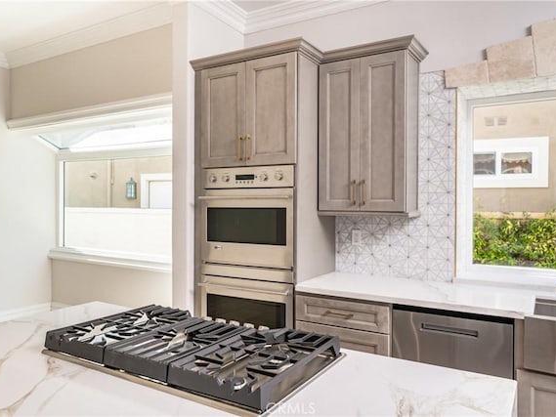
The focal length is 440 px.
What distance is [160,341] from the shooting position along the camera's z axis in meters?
1.23

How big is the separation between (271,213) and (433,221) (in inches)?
39.3

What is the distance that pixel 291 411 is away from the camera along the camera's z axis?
0.90m

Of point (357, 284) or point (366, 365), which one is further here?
point (357, 284)

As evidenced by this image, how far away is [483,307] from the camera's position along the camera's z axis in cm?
200

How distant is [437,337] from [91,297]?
11.5 feet

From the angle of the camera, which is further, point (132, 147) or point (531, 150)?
point (132, 147)

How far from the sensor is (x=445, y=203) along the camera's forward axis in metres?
2.64

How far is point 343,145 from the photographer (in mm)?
2648

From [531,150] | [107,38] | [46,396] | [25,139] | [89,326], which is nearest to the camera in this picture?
[46,396]

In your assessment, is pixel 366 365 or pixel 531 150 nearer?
pixel 366 365

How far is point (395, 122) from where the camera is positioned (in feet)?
8.09

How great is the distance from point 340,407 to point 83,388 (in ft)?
1.95

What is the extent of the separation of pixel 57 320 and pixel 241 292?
4.03ft

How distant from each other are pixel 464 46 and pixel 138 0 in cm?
230

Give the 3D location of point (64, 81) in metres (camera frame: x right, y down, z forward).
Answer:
(-1.97, -1.18, 4.13)

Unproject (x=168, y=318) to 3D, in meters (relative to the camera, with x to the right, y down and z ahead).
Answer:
(-0.37, 0.37, 1.49)

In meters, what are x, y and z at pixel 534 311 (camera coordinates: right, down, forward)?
(1.29, 0.51, 2.18)

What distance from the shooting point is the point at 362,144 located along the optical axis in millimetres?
2577

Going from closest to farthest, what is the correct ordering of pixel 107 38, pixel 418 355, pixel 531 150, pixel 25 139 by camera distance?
pixel 418 355
pixel 531 150
pixel 107 38
pixel 25 139

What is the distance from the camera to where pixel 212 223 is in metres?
2.83

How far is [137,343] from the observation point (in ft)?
3.96

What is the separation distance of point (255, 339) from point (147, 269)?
287cm
